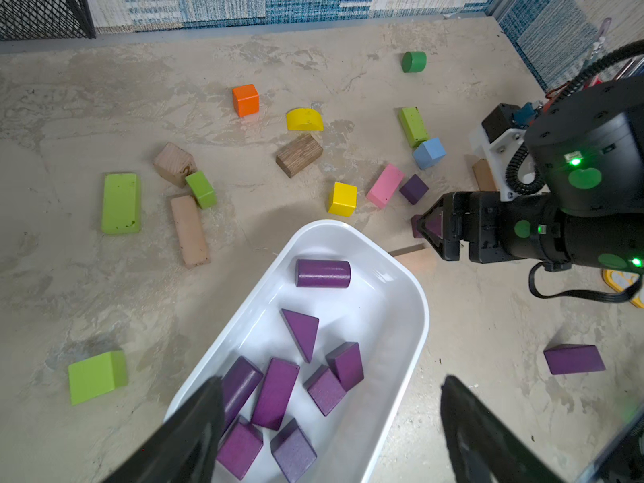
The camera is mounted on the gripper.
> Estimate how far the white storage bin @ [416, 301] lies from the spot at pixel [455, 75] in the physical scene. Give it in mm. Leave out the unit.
433
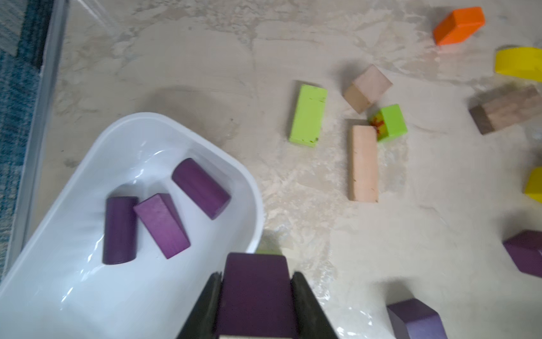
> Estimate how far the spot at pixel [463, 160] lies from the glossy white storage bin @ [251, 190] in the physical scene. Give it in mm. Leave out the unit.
234
